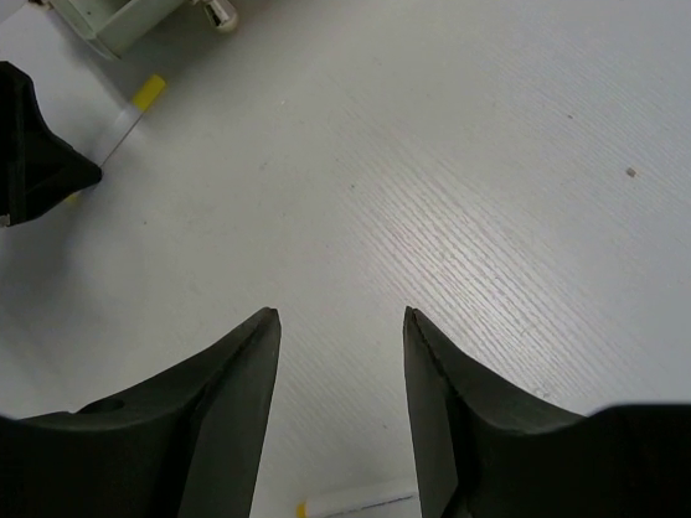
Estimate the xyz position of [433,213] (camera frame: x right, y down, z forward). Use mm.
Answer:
(61, -31, 333)

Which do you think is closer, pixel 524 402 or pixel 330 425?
pixel 524 402

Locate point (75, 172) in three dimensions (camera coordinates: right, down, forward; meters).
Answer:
(-0.197, -0.063, 0.358)

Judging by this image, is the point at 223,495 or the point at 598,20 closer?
the point at 223,495

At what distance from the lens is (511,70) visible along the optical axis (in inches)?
13.69

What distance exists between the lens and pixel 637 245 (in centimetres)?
30.4

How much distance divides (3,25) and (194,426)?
1.715 ft

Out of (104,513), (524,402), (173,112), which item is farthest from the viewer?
(173,112)

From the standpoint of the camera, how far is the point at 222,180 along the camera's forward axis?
1.209ft

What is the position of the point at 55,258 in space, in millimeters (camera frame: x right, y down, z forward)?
(-224, 0, 379)

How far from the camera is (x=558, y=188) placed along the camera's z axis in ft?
1.06

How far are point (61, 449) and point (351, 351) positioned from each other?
0.28 meters

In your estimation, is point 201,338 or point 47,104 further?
point 47,104

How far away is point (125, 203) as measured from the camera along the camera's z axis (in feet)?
1.24

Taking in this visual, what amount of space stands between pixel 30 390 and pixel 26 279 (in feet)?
0.28

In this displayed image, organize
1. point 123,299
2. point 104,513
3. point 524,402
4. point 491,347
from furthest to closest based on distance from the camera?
point 123,299 → point 491,347 → point 524,402 → point 104,513

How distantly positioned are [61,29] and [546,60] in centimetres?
40.7

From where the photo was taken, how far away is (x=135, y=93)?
15.78 inches

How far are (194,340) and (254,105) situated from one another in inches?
7.19

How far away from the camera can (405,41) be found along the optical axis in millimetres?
369

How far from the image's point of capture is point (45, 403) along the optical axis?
352 millimetres

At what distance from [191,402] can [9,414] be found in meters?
0.36

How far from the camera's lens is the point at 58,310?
36.8 centimetres
